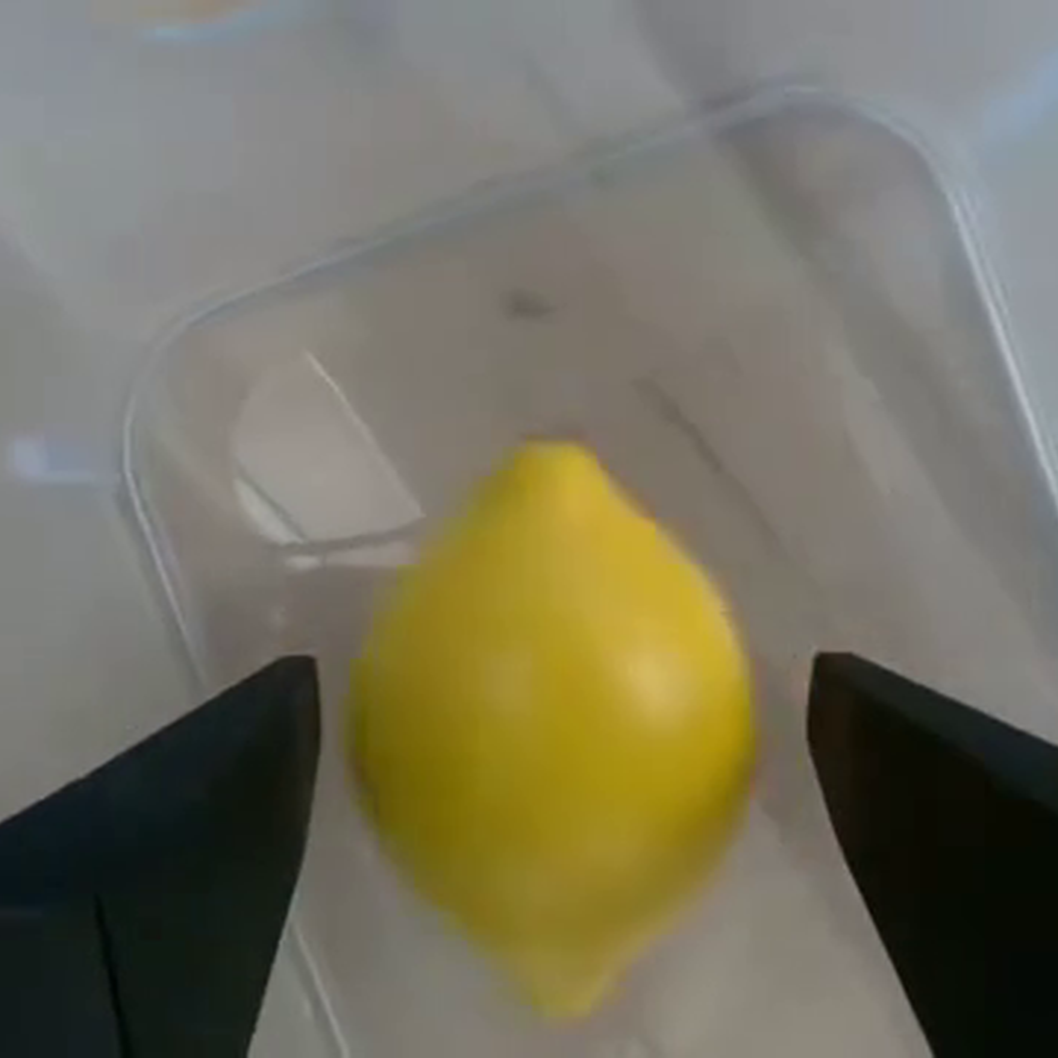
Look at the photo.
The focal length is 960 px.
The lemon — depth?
0.100 metres
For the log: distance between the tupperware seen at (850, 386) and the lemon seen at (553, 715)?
0.066 metres
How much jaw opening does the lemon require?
0.049 metres
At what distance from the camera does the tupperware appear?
0.130 metres
